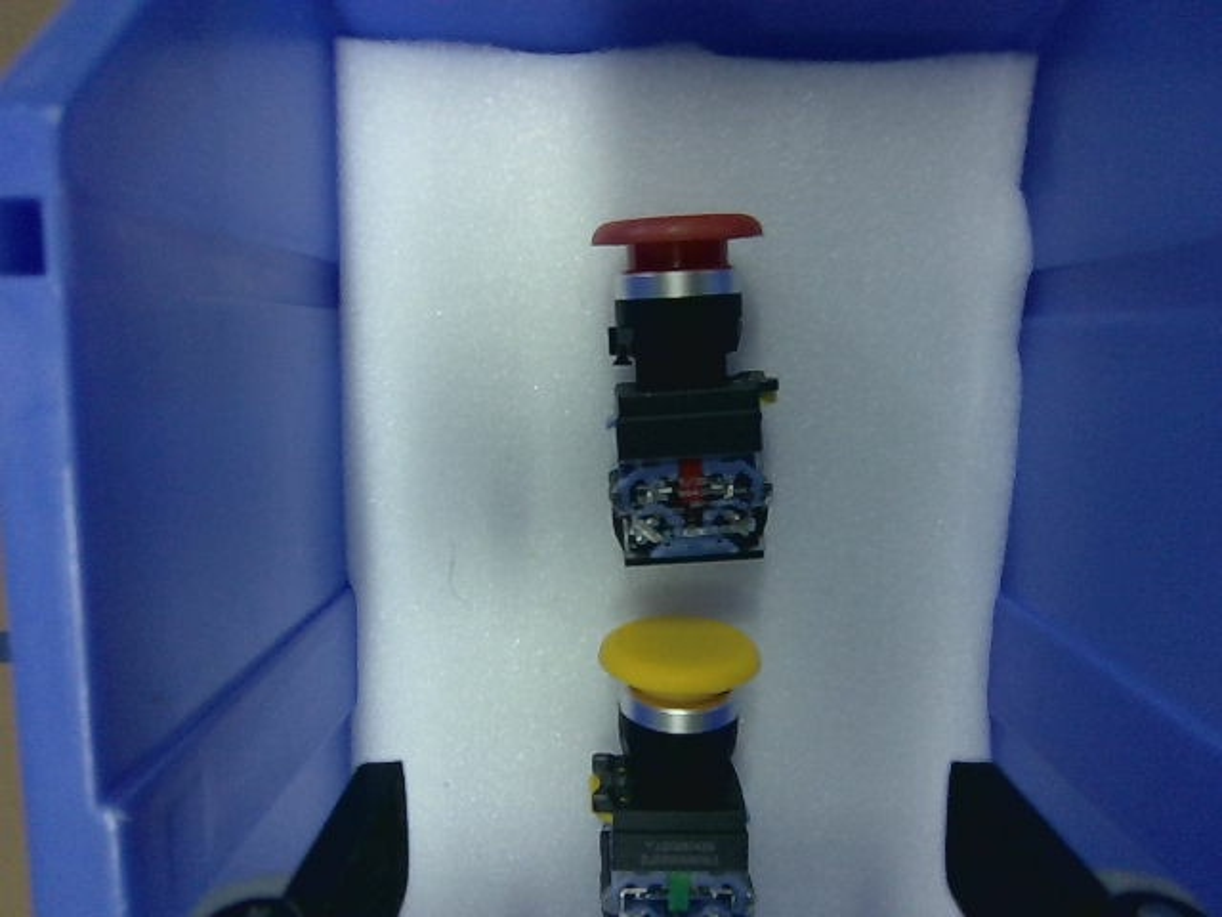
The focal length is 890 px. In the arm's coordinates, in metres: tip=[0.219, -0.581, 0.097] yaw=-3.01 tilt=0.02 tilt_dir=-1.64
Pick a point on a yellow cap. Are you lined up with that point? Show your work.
Yellow cap: at (680, 660)
Where the gripper would land: (671, 695)
Offset right in the image ≈ 0.003 m
Offset up in the image ≈ 0.006 m
Image right, in the arm's axes = (cos(yaw), sin(yaw)) = (cos(-3.01), sin(-3.01)) = (-0.991, -0.131)
Image up, in the arm's axes = (-sin(yaw), cos(yaw)) = (0.131, -0.991)
Move = offset right × image right + offset up × image up = 0.003 × (-0.991, -0.131) + 0.006 × (0.131, -0.991) = (-0.002, -0.006) m
New position = tip + move = (0.219, -0.581) + (-0.002, -0.006) = (0.217, -0.587) m
Length of the move = √((-0.002)² + (-0.006)²) = 0.006 m
Lined up (within 0.02 m)? 0.006 < 0.02, so yes
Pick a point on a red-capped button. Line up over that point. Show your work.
Red-capped button: at (663, 243)
Where the gripper would land: (671, 695)
Offset right in the image ≈ 0.000 m
Offset up in the image ≈ 0.101 m
Image right, in the arm's axes = (cos(yaw), sin(yaw)) = (cos(-3.01), sin(-3.01)) = (-0.991, -0.131)
Image up, in the arm's axes = (-sin(yaw), cos(yaw)) = (0.131, -0.991)
Move = offset right × image right + offset up × image up = 0.000 × (-0.991, -0.131) + 0.101 × (0.131, -0.991) = (0.013, -0.100) m
New position = tip + move = (0.219, -0.581) + (0.013, -0.100) = (0.232, -0.681) m
Length of the move = √(0.013² + (-0.100)²) = 0.101 m
Lined up before the move (within 0.02 m)? 0.101 ≥ 0.02, so no
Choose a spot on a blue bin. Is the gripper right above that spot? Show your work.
Blue bin: at (184, 612)
Where the gripper would land: (671, 695)
Offset right in the image ≈ -0.085 m
Offset up in the image ≈ 0.034 m
Image right, in the arm's axes = (cos(yaw), sin(yaw)) = (cos(-3.01), sin(-3.01)) = (-0.991, -0.131)
Image up, in the arm's axes = (-sin(yaw), cos(yaw)) = (0.131, -0.991)
Move = offset right × image right + offset up × image up = -0.085 × (-0.991, -0.131) + 0.034 × (0.131, -0.991) = (0.089, -0.023) m
New position = tip + move = (0.219, -0.581) + (0.089, -0.023) = (0.308, -0.604) m
Length of the move = √(0.089² + (-0.023)²) = 0.092 m
Lined up (within 0.02 m)? 0.092 ≥ 0.02, so no
